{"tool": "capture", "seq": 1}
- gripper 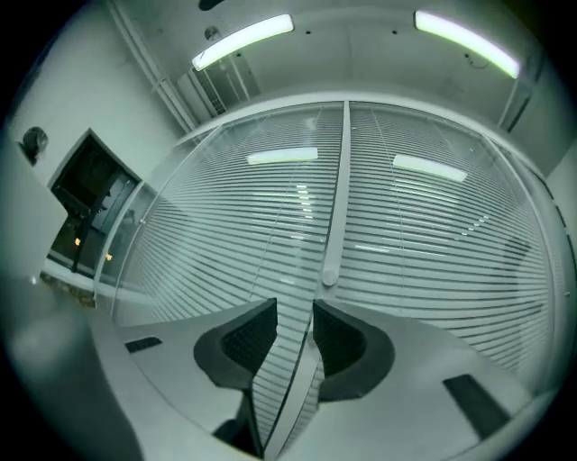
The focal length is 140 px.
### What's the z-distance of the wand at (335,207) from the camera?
about 34.7 cm

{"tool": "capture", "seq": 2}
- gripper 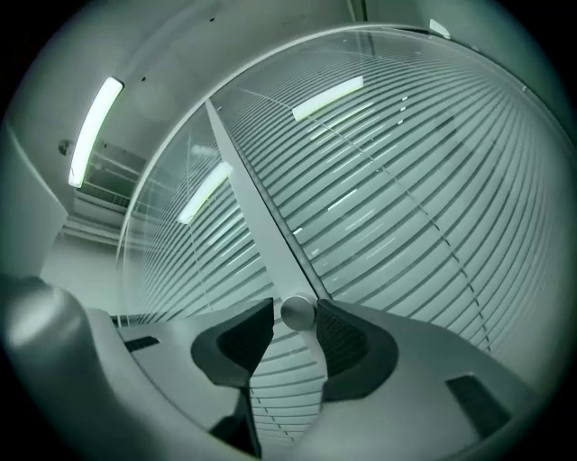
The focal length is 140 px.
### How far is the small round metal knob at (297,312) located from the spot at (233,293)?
about 13.1 cm

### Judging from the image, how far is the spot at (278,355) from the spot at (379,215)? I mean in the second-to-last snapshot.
about 42.2 cm

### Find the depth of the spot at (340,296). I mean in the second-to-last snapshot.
about 26.3 cm

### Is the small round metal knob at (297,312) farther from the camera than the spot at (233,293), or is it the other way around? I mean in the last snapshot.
the spot at (233,293)

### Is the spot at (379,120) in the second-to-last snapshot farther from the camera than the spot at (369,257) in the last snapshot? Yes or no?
yes

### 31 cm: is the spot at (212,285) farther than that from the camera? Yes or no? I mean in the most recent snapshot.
no

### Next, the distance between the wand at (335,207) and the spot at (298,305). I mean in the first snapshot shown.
about 26.0 cm

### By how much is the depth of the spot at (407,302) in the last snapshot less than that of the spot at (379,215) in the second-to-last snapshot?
22.2 cm

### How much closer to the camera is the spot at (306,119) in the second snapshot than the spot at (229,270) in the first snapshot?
15.0 cm

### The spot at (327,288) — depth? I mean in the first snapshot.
about 26.7 cm

